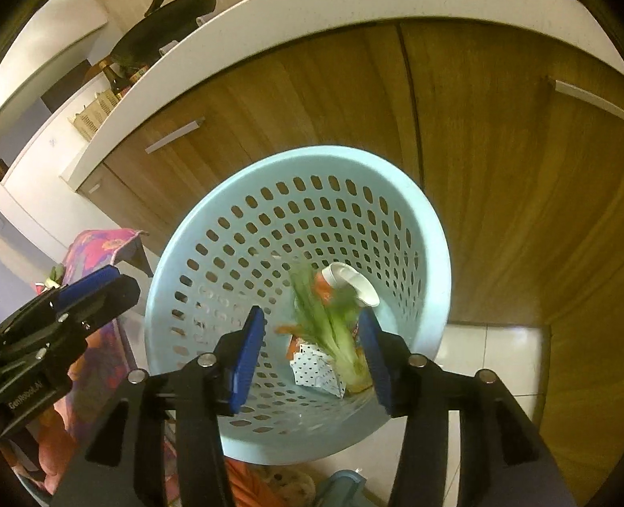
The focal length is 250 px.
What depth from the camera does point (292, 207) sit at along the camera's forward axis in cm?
29.0

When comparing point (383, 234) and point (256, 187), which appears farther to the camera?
point (256, 187)

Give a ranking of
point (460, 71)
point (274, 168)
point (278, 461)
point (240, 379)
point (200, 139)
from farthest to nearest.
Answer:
point (200, 139) → point (274, 168) → point (460, 71) → point (278, 461) → point (240, 379)

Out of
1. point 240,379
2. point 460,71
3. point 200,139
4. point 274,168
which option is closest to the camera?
point 240,379

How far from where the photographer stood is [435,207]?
0.891 ft

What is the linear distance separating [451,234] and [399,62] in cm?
23.8

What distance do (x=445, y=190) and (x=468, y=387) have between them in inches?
9.29

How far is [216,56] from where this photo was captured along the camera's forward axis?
0.154 meters

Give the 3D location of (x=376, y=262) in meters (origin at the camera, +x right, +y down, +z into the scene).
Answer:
(0.082, 0.011, 0.306)

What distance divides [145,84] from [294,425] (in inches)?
14.69

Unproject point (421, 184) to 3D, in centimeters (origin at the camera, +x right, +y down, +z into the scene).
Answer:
(12.3, -7.8, 25.1)

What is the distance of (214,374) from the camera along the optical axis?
7.3 cm

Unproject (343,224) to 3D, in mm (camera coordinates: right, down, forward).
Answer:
(38, -34, 291)

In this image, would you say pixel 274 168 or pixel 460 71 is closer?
pixel 460 71

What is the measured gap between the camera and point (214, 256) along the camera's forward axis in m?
0.283

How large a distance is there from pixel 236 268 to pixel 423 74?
301 mm

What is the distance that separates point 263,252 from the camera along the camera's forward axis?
1.084 ft

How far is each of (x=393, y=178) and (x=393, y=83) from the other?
87 millimetres

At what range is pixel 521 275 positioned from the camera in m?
0.317

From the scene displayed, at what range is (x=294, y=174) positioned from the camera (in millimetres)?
250

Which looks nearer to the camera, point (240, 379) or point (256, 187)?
point (240, 379)

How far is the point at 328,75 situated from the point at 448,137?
12.4cm

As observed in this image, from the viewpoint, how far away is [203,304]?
0.269m
